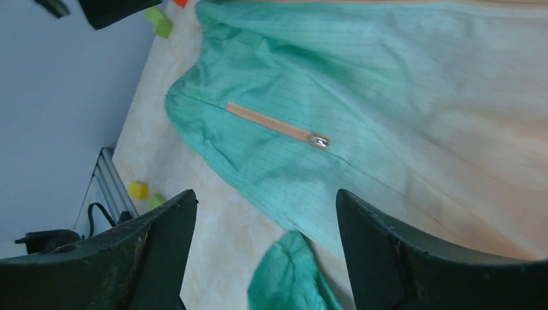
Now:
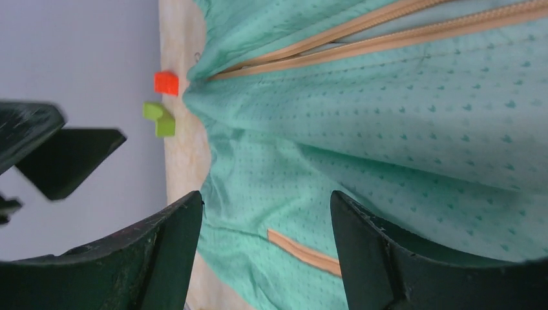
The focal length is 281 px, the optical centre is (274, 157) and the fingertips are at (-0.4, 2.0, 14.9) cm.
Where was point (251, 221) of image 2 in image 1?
[220, 92]
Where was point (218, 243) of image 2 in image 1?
[186, 107]
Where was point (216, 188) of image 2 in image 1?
[200, 69]
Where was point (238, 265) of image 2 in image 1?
[196, 126]
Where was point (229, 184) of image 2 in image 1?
[212, 67]
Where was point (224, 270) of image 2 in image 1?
[183, 127]
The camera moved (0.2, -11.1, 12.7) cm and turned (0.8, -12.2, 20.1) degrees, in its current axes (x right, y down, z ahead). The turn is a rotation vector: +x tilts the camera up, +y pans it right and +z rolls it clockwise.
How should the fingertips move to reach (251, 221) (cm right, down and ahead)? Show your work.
Same point in image 1: (220, 92)
Lens distortion: small
Corrected for the turn = (220, 92) rotated by (-0.8, 12.2, -20.1) degrees = (262, 109)
Parallax in y = 109 - 221 = -112 px
Pixels from centre = 109 - 157 = -48 px
Depth = (focal length * move down - pixels from centre * move ahead) / parallax = (281 * (-11.1) - (-48) * 12.7) / (-112) = (-3119.1 - (-609.6)) / (-112) = -2509.5 / (-112) = 22.4 cm
Right of the camera = (x - centre x) * depth / focal length = (251 - 274) * 22.4 / 281 = -1.8 cm
Down from the camera = (y - centre y) * depth / focal length = (221 - 157) * 22.4 / 281 = 5.1 cm
Offset = (right, down, depth) - fingertips = (-1.8, 5.1, 22.4) - (-0.4, 2.0, 14.9) = (-1.4, 3.1, 7.5) cm
Between the fingers? no
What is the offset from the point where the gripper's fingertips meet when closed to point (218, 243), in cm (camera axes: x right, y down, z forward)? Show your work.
Same point in image 1: (186, 107)
Lens distortion: small
Corrected for the turn = (186, 107) rotated by (-0.8, 12.2, -20.1) degrees = (237, 135)
Parallax in y = 135 - 243 = -108 px
Pixels from centre = 135 - 157 = -22 px
Depth = (focal length * move down - pixels from centre * move ahead) / parallax = (281 * (-11.1) - (-22) * 12.7) / (-108) = (-3119.1 - (-279.4)) / (-108) = -2839.7 / (-108) = 26.3 cm
Right of the camera ≈ -5.3 cm
Down from the camera ≈ 8.2 cm
Offset = (right, down, depth) - fingertips = (-5.3, 8.2, 26.3) - (-0.4, 2.0, 14.9) = (-4.9, 6.2, 11.4) cm
Between the fingers? no
